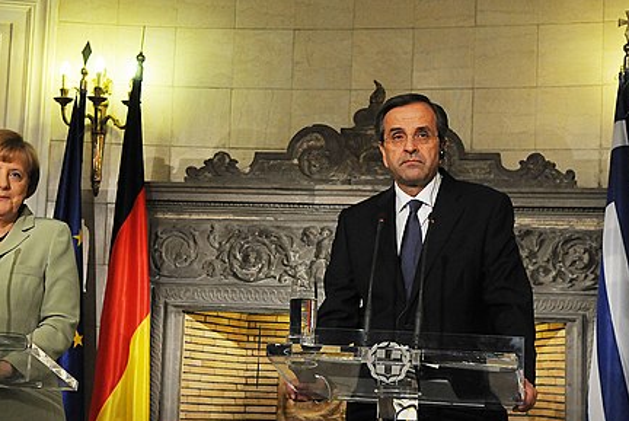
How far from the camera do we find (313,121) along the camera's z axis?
5.96m

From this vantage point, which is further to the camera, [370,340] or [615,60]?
[615,60]

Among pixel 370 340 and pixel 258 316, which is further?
pixel 258 316

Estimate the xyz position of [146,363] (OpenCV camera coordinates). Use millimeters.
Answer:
(-740, 673, 5576)

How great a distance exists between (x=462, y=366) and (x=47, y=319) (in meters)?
1.30

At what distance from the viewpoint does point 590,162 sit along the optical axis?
569cm

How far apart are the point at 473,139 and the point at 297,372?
11.0 ft

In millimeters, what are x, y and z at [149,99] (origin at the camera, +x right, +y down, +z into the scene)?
(-791, -530, 6071)

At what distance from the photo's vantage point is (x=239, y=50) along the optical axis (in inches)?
240

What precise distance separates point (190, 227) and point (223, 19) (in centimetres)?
105

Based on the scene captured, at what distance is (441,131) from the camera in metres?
3.34

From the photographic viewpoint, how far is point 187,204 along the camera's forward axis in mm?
5801

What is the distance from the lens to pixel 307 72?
6.02m

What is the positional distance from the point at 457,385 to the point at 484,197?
0.81 meters

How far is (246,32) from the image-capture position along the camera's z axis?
6.09m

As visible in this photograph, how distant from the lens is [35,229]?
3.46 meters

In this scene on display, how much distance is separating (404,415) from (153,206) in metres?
3.38

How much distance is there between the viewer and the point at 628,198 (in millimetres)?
5284

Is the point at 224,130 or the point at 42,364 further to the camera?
the point at 224,130

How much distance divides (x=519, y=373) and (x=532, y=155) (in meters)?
3.19

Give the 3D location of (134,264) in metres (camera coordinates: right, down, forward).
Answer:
(-0.80, 0.24, 5.62)
